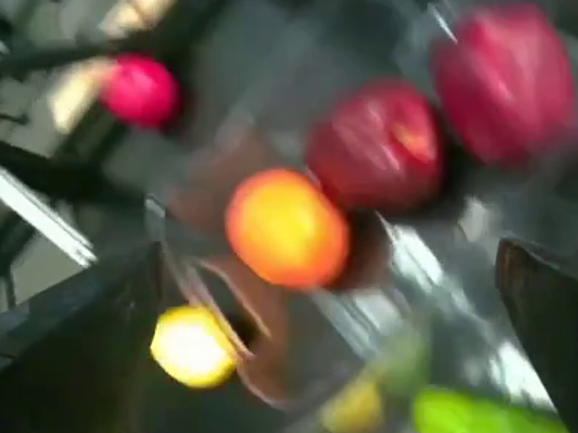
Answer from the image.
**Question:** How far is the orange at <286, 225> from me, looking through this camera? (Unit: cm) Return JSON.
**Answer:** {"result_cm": 29.4}

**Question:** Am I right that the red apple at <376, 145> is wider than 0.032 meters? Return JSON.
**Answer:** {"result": true}

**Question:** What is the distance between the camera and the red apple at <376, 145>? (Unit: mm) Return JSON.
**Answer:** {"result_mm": 267}

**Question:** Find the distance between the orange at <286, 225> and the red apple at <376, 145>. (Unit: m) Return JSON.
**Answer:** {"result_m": 0.073}

